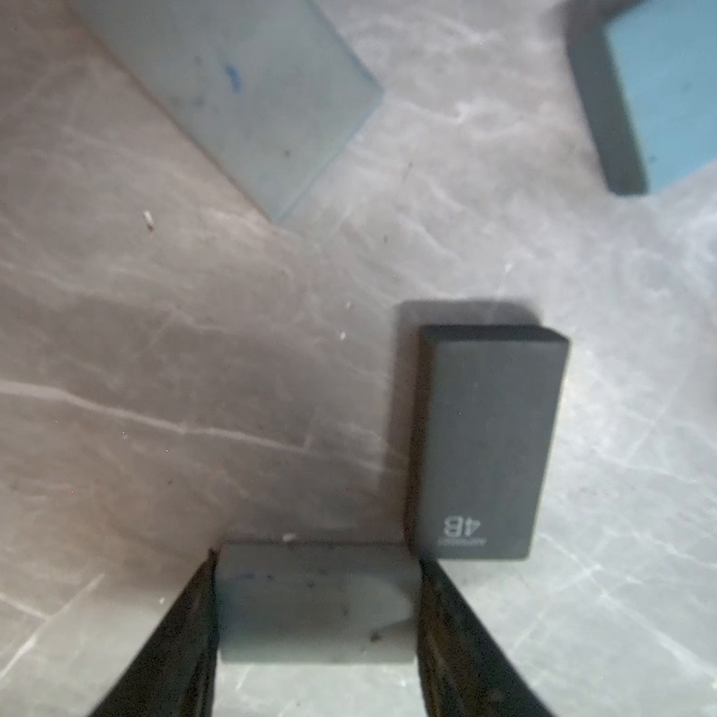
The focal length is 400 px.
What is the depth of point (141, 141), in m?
0.07
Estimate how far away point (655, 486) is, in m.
0.09
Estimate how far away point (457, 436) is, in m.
0.07
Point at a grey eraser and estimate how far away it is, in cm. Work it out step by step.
Pixel: (490, 371)
Opposite edges: (413, 436), (549, 447)
Span in pixels = √((549 − 413)² + (447 − 436)²) = 136 px
Physical span ≈ 2.5 cm
Distance = focal length × physical span / span in pixels = 400 × 2.5 / 136 = 7.4 cm
